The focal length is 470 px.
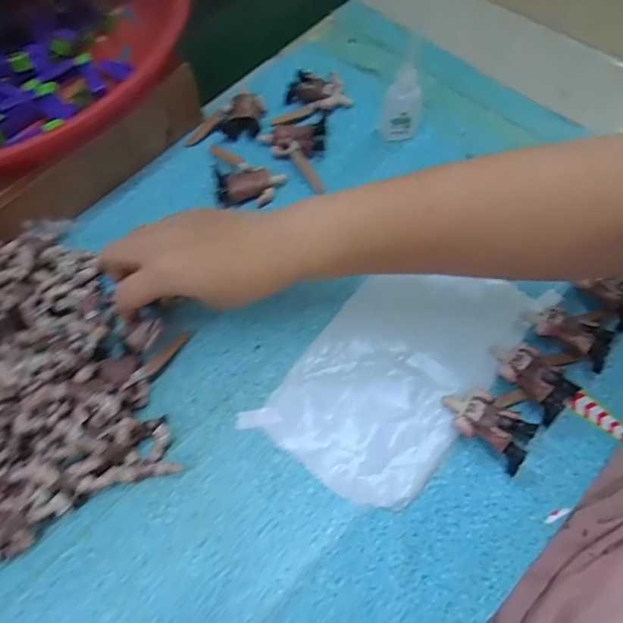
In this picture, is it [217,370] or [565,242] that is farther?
[217,370]

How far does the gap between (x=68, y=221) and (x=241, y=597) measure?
1.033 ft

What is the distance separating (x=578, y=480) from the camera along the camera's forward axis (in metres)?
0.308

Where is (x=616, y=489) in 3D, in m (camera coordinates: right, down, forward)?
(0.263, 0.154, 0.410)

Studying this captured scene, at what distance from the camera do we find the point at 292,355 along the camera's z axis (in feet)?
1.145

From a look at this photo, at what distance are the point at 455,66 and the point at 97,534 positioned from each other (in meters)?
0.484

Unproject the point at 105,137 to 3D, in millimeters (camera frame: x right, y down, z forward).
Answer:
(-165, -140, 381)

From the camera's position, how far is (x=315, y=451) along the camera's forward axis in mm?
318

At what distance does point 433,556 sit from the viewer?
29.5 centimetres

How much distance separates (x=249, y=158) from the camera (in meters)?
0.424

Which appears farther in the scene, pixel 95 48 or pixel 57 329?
pixel 95 48

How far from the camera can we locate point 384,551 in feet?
0.973

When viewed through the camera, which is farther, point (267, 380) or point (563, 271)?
point (267, 380)

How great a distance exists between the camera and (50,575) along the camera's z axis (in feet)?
0.971

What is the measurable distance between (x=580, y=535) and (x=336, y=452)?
233 mm

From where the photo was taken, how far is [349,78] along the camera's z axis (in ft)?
1.477

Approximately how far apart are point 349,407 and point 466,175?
169mm

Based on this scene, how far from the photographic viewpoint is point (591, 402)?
0.326 meters

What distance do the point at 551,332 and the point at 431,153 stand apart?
0.614 ft

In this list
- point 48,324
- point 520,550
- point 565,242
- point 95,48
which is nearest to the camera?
point 565,242

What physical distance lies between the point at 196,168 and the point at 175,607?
333mm

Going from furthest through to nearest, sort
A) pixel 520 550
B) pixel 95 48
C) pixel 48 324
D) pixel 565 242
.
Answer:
pixel 95 48 > pixel 48 324 > pixel 520 550 > pixel 565 242

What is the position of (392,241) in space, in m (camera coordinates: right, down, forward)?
(0.047, -0.041, 0.277)
